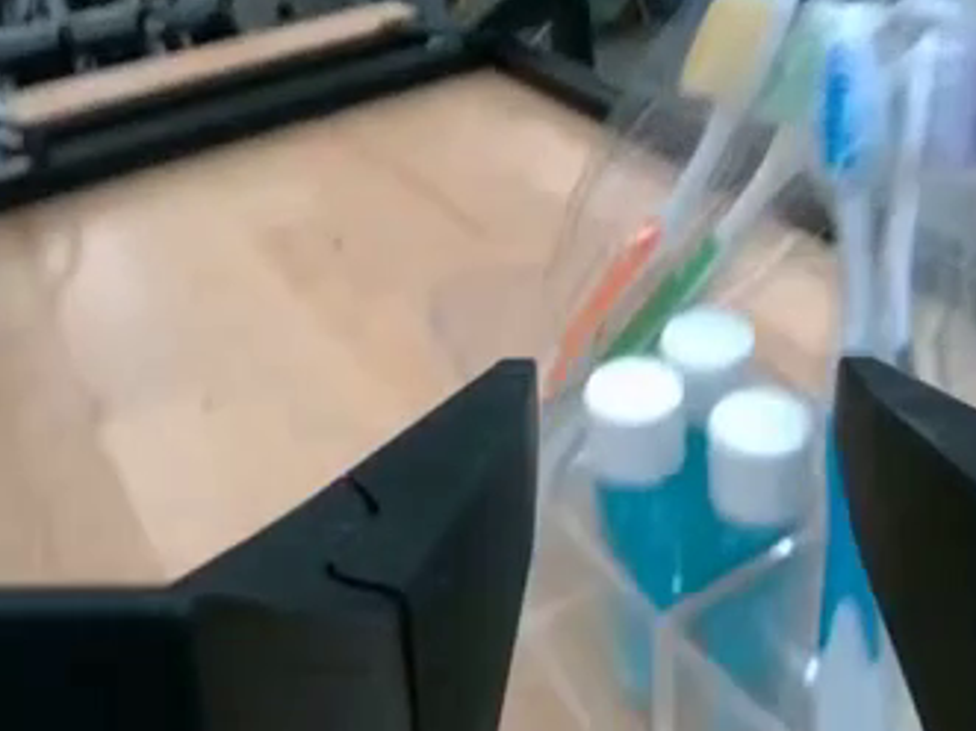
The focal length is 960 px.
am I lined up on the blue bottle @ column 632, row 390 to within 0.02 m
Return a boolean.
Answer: false
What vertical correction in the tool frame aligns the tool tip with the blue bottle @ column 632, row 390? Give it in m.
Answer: down 0.053 m
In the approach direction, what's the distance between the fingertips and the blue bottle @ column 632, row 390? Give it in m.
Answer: 0.092 m
